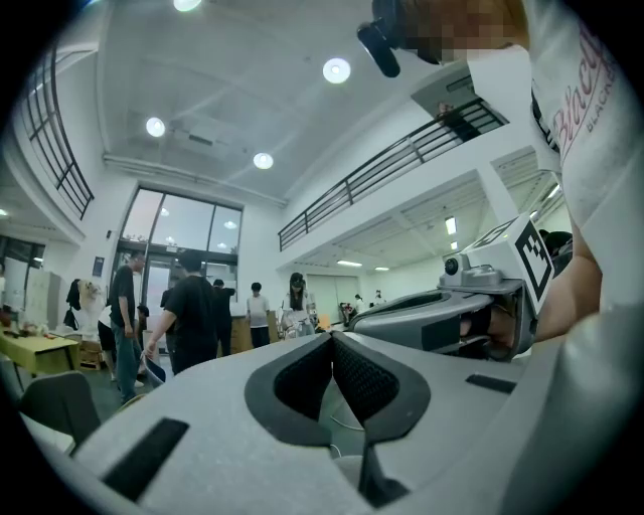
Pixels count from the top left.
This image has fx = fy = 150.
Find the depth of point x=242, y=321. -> Roughly 2.754 metres.
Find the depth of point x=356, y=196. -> Roughly 3.023 metres.
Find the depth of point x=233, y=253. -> Roughly 4.193 metres.
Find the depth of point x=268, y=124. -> Roughly 2.836 metres.
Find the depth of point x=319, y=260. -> Roughly 5.070 metres.
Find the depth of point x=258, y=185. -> Roughly 4.541 metres.
